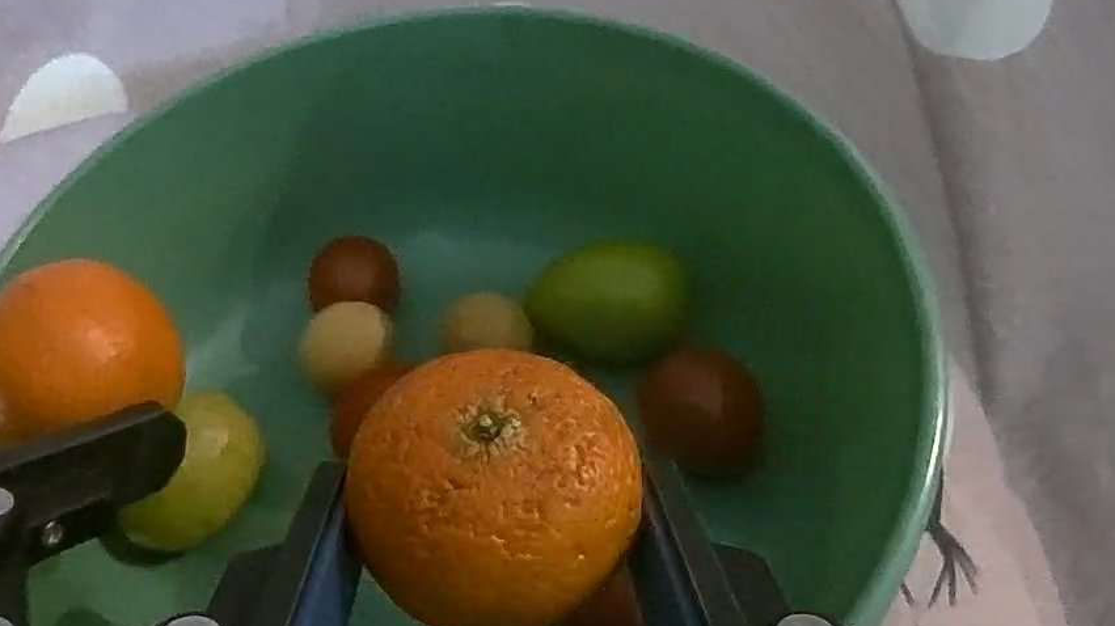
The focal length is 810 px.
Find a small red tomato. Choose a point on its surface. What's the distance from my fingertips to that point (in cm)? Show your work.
Where the fingertips would meet: pixel (503, 493), depth ≈ 12.9 cm
Small red tomato: pixel (351, 266), depth ≈ 23.1 cm
Forward = object depth - fingertip depth = 23.1 - 12.9 = 10.2 cm
Right of the fingertips ≈ -4.3 cm
Down from the fingertips ≈ -3.8 cm
Straight-line distance = √(forward² + right² + down²) = √(10.2² + (-4.3)² + (-3.8)²) = 11.7 cm
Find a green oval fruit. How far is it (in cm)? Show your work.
Location: (613, 301)
Edge pixels: (524, 303), (688, 303)
Span in pixels = 688 - 524 = 164 px
True span ≈ 4.3 cm
Depth = focal length · true span / span in pixels = 810 · 4.3 / 164 = 21.2 cm
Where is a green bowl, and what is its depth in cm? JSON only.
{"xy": [489, 142], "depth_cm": 22.9}
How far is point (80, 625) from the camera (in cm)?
15.3
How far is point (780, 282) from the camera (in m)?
0.179
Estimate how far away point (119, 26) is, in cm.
33.1
